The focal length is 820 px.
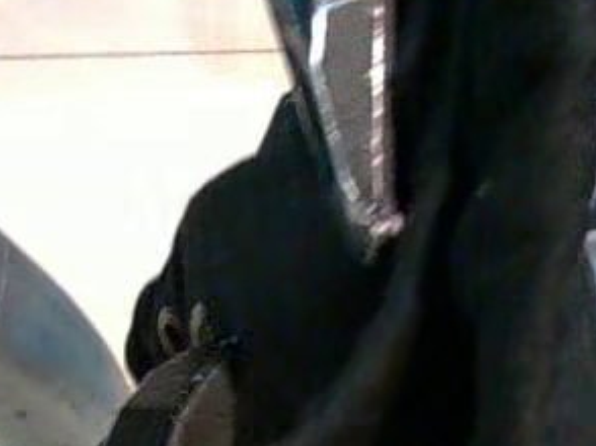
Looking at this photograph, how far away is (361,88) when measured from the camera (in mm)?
86

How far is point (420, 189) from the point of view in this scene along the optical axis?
0.083 meters

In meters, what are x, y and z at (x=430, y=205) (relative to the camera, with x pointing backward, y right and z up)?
(-0.082, 0.013, 0.002)

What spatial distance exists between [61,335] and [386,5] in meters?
0.363

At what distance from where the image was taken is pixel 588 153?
0.263 feet

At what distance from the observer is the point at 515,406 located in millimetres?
79

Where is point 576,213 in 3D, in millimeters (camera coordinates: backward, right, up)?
(-80, 27, 1)

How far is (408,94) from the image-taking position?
0.088 meters

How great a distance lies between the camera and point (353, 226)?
8.5cm

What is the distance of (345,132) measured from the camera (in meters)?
0.085

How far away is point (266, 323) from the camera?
0.117 metres

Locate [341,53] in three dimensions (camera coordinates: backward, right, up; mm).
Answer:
(-87, 5, 18)

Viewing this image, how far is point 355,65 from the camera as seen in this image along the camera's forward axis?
0.087 m
